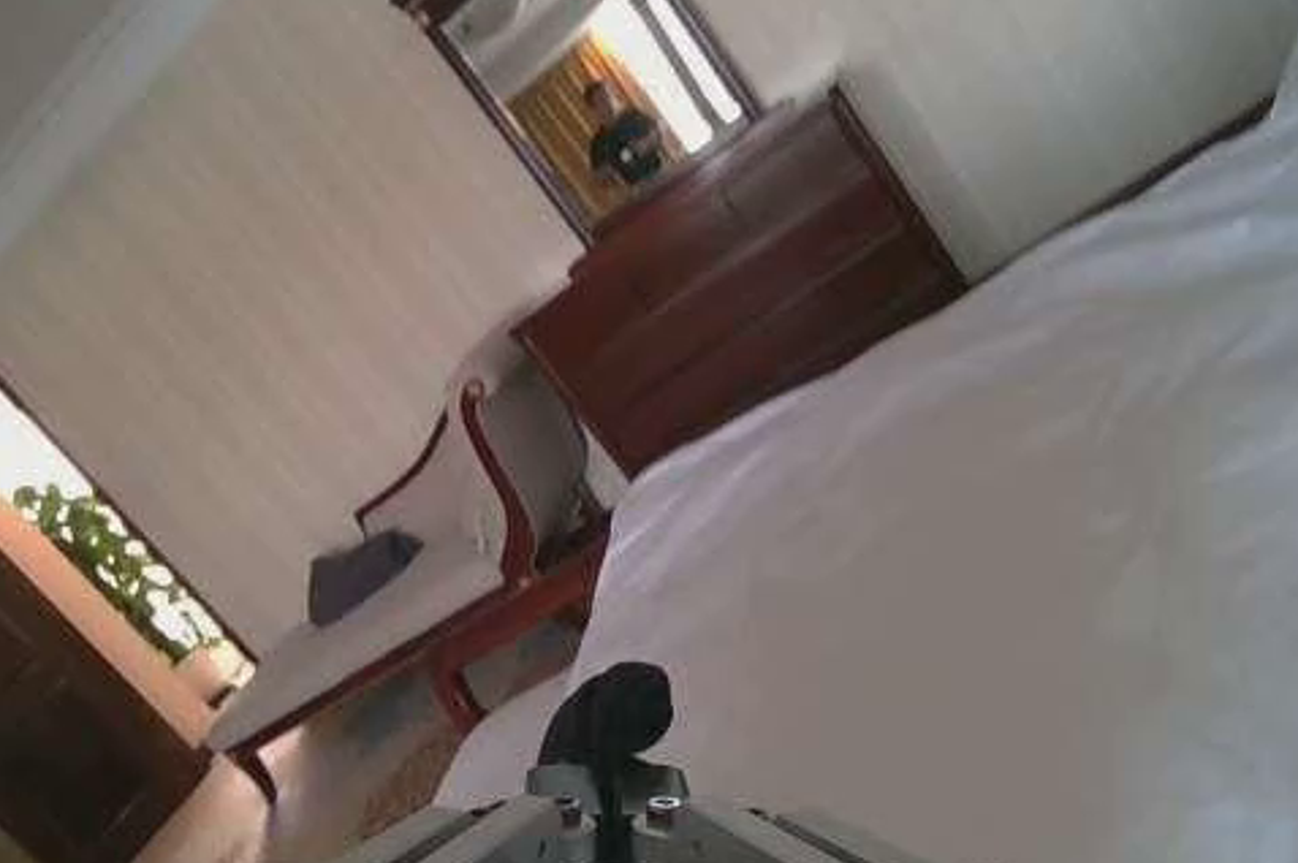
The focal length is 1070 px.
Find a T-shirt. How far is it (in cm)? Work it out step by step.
Position in the image: (617, 150)
Edge pixels: (598, 170), (655, 132)
Span in the image = sqrt((655 - 598)^2 + (170 - 132)^2) = 69 px
Real span ≈ 20.9 cm
Depth = focal length * real span / span in the image = 1070 * 20.9 / 69 = 324.1 cm
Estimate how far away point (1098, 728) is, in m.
0.668
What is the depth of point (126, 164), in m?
3.806
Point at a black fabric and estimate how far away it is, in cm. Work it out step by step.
Position in the image: (346, 579)
Edge pixels: (311, 601), (406, 534)
Span in the image = sqrt((406 - 311)^2 + (601 - 534)^2) = 116 px
Real span ≈ 44.2 cm
Depth = focal length * real span / span in the image = 1070 * 44.2 / 116 = 407.7 cm
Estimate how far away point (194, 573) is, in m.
4.565
